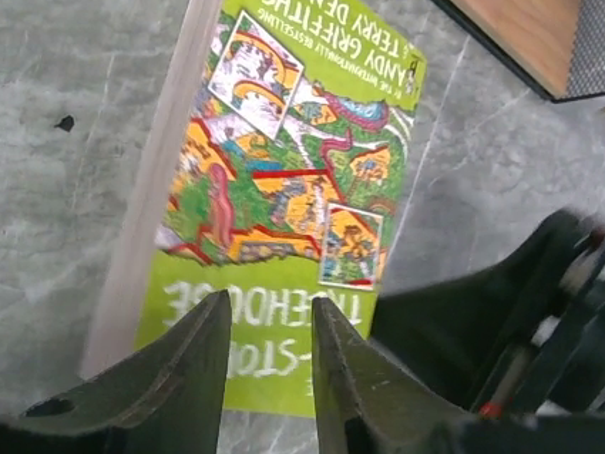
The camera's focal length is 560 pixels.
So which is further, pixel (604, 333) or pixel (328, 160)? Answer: pixel (328, 160)
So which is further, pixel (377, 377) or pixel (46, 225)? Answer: pixel (46, 225)
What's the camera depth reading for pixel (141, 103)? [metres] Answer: 0.23
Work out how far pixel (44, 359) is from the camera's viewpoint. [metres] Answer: 0.20
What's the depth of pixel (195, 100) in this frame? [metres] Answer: 0.21
